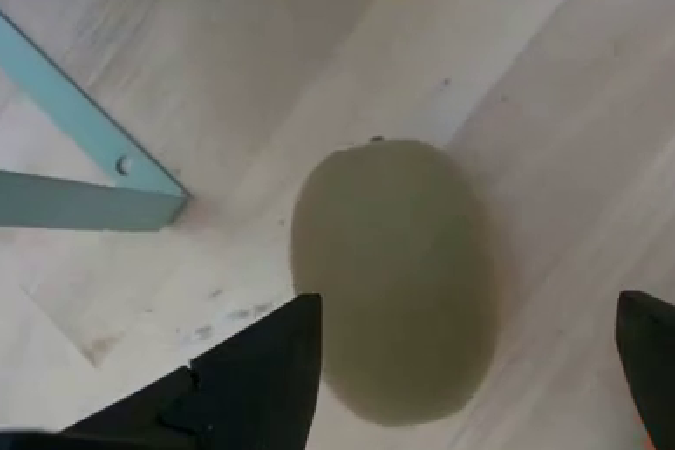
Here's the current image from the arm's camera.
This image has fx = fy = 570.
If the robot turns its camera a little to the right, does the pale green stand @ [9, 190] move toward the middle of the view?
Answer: no
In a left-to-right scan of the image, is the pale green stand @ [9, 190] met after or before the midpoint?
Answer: before
